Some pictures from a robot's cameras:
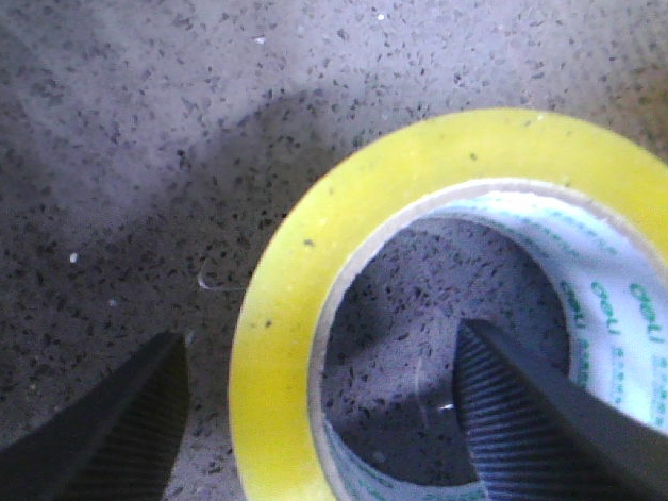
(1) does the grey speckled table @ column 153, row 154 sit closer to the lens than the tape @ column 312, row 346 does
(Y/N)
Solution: N.
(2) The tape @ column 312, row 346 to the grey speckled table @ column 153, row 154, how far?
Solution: Roughly 8.1 cm.
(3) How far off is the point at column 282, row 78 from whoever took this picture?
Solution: Roughly 15.2 cm.
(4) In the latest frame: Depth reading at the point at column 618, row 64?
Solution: Roughly 15.9 cm.
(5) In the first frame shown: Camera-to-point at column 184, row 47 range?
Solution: Roughly 15.0 cm.
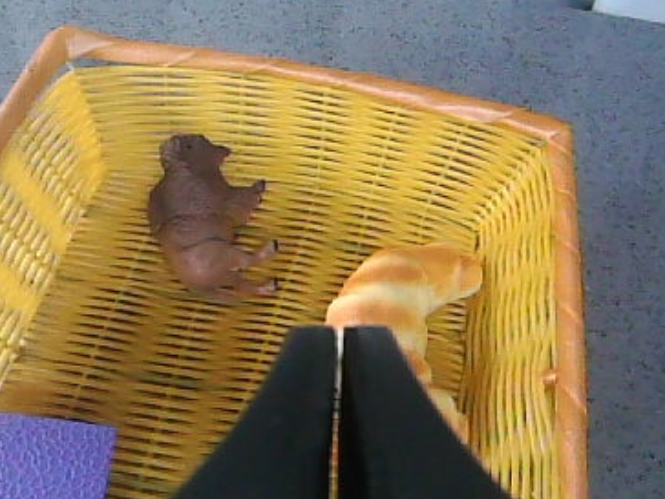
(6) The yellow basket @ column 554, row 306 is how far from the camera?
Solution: Roughly 41.9 cm.
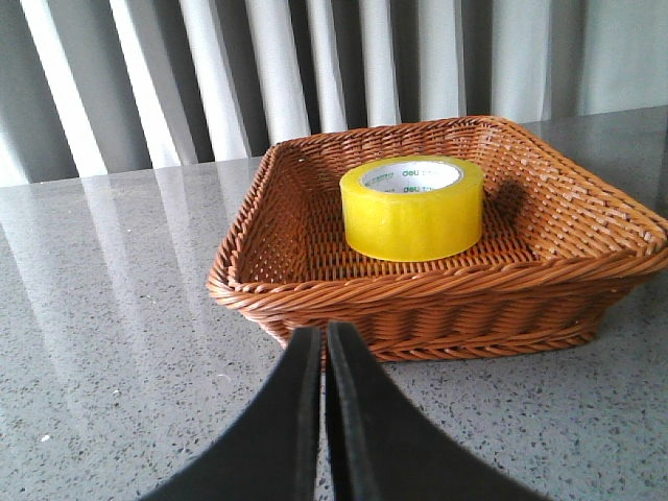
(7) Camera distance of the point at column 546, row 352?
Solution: Roughly 29.1 cm.
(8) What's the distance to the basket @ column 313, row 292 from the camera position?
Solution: Roughly 25.2 cm.
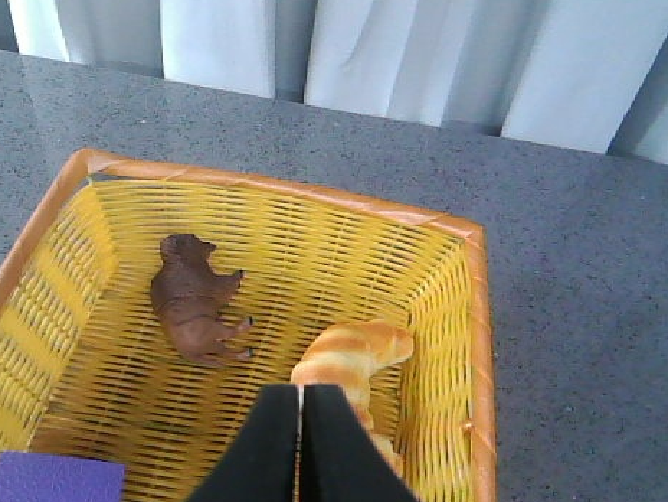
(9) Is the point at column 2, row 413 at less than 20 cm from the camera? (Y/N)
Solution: N.
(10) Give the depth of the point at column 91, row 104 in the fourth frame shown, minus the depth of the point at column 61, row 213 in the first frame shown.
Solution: 46.4 cm.
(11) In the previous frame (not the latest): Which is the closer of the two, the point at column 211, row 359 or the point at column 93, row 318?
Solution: The point at column 211, row 359.
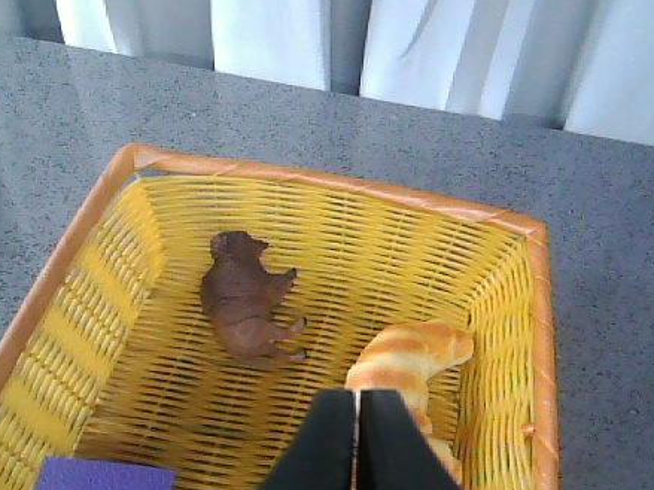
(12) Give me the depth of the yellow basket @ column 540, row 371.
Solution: Roughly 40.6 cm.
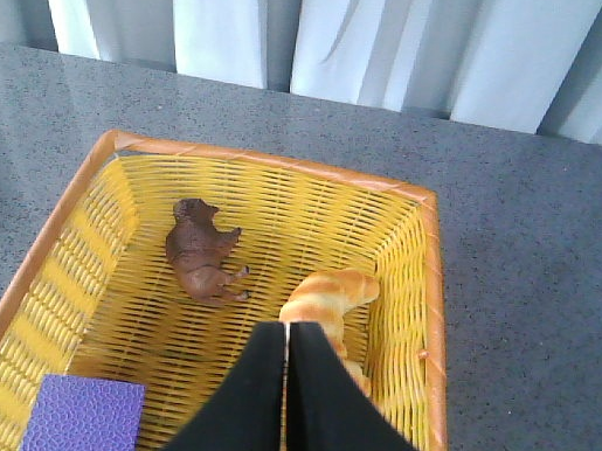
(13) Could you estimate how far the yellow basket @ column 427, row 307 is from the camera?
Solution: Roughly 41.8 cm.
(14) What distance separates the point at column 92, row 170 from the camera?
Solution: Roughly 45.1 cm.
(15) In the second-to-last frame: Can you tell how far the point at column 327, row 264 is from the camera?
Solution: Roughly 50.3 cm.
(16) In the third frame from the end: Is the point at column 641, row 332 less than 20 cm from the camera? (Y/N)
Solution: N.
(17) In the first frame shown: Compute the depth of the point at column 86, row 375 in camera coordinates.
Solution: Roughly 14.5 cm.
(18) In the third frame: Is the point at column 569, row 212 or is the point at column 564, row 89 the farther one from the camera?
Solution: The point at column 564, row 89.
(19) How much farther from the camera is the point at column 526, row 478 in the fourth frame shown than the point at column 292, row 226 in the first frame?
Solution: 34.5 cm.
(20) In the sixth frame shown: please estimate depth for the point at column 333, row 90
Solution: Roughly 63.6 cm.
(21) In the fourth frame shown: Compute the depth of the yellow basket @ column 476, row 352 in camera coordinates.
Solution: Roughly 42.3 cm.
